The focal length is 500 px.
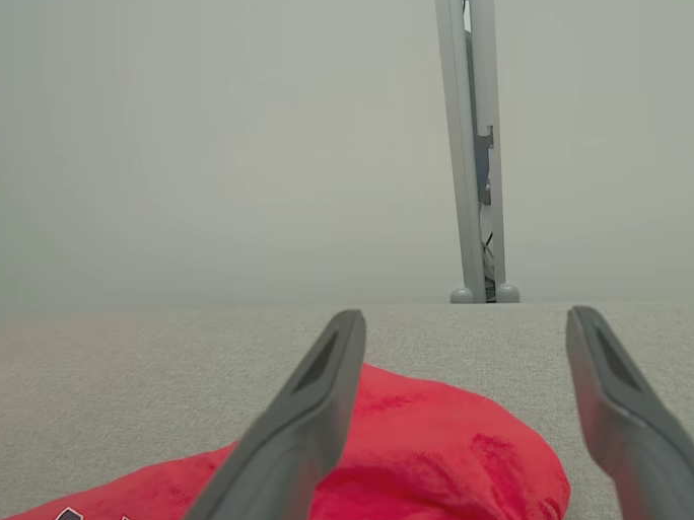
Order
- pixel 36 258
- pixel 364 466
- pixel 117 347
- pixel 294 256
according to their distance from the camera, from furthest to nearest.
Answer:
pixel 36 258, pixel 294 256, pixel 117 347, pixel 364 466

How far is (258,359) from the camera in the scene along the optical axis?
19.31 inches

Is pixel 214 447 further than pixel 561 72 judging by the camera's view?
No

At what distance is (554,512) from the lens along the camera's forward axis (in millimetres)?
240

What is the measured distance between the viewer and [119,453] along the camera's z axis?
40.7 centimetres

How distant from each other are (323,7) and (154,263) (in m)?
0.529

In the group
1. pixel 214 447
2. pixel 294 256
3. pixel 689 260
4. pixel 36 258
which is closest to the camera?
pixel 214 447

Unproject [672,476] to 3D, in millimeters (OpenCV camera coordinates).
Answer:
(45, 31, 64)

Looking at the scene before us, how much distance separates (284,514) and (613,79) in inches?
27.95

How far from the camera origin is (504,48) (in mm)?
649

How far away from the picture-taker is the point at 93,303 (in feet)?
3.432

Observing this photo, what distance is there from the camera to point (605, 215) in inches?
27.51

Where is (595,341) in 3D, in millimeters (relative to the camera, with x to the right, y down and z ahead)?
(46, 16, 89)

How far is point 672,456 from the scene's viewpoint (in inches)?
2.60

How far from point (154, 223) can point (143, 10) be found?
0.334m

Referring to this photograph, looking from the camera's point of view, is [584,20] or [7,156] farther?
[7,156]

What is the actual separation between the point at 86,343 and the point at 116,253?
0.408 meters

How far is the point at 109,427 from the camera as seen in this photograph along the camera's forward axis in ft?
1.434

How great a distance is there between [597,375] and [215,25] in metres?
0.788

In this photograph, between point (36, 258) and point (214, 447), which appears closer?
point (214, 447)

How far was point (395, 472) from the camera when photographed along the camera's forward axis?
274mm

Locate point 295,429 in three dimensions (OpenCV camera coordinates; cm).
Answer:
(-0.7, 2.6, 8.2)

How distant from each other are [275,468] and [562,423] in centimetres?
31.2
